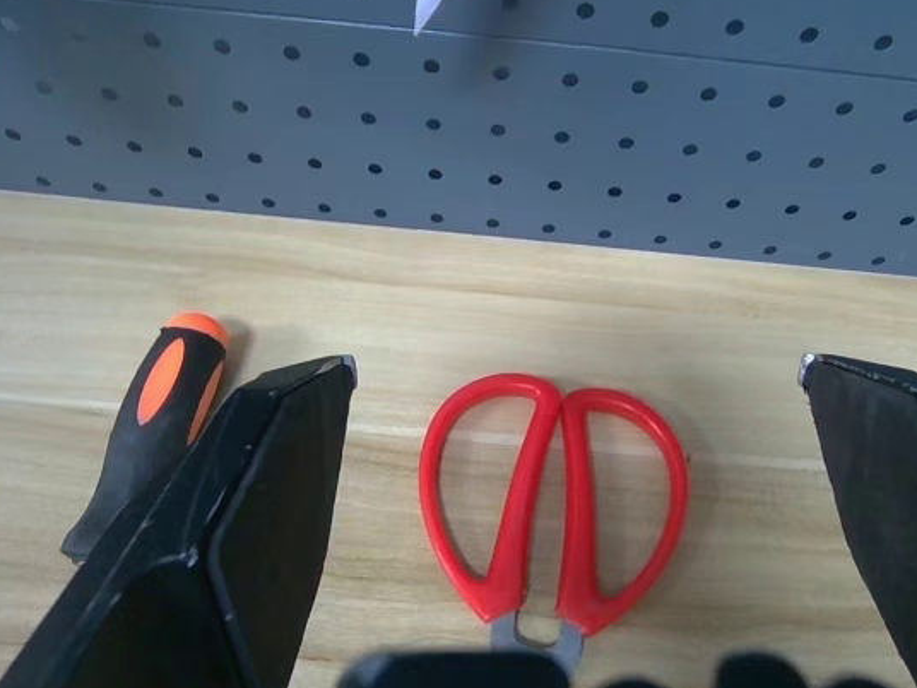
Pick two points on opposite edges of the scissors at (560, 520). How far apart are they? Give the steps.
True size ≈ 8.2 cm
Opposite edges: (420, 471), (668, 559)
Apparent size = √((668 - 420)² + (559 - 471)²) = 263 px
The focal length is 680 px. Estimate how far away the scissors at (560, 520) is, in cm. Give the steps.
Distance = focal length · true size / apparent size = 680 · 8.2 / 263 = 21.2 cm
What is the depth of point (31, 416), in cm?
23.1
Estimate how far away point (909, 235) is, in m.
0.275
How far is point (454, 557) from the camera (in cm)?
20.2
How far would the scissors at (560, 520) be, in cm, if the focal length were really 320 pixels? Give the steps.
Distance = focal length · true size / apparent size = 320 · 8.2 / 263 = 10.0 cm
